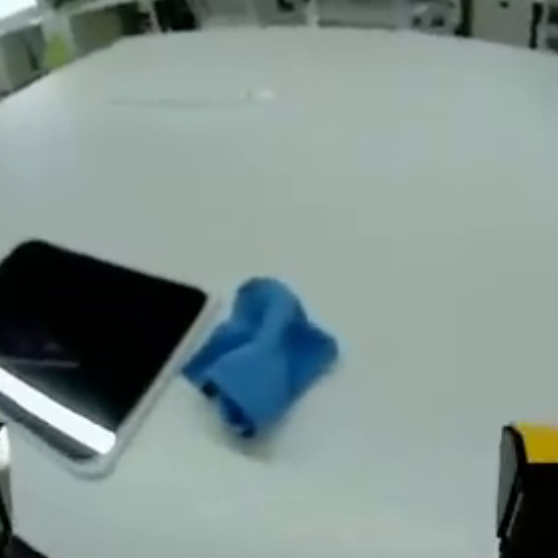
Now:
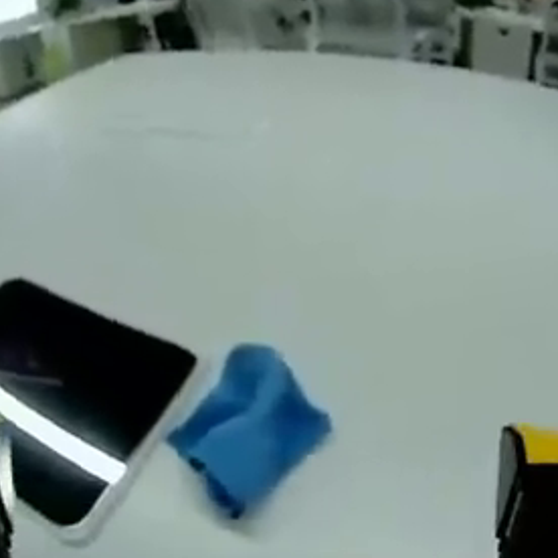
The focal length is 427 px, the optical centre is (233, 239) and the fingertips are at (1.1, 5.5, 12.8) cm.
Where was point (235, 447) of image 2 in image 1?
[247, 371]
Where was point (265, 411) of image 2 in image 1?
[275, 338]
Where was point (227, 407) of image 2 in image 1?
[238, 336]
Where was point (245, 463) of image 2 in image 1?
[257, 386]
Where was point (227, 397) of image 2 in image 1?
[237, 326]
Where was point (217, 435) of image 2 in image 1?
[229, 361]
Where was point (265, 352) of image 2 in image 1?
[274, 284]
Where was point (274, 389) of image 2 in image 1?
[282, 317]
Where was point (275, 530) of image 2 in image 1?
[288, 456]
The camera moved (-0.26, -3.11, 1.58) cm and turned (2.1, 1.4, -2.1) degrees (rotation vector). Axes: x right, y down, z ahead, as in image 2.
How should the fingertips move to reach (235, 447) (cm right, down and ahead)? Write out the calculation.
Same point in image 1: (247, 371)
Lens distortion: too large to triangulate
Depth ≈ 21.6 cm
Right of the camera ≈ 0.1 cm
Down from the camera ≈ 11.5 cm
From the fingertips = (right, down, depth) − fingertips = (0.1, 11.5, 21.6) − (1.1, 5.5, 12.8) = (-1.0, 6.0, 8.8) cm
Is that point where the fingertips would close? no
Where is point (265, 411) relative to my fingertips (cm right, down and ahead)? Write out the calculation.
Same point in image 1: (275, 338)
Lens distortion: too large to triangulate
Depth ≈ 23.9 cm
Right of the camera ≈ 1.9 cm
Down from the camera ≈ 10.2 cm
From the fingertips = (right, down, depth) − fingertips = (1.9, 10.2, 23.9) − (1.1, 5.5, 12.8) = (0.8, 4.7, 11.1) cm
Is that point where the fingertips would close? no
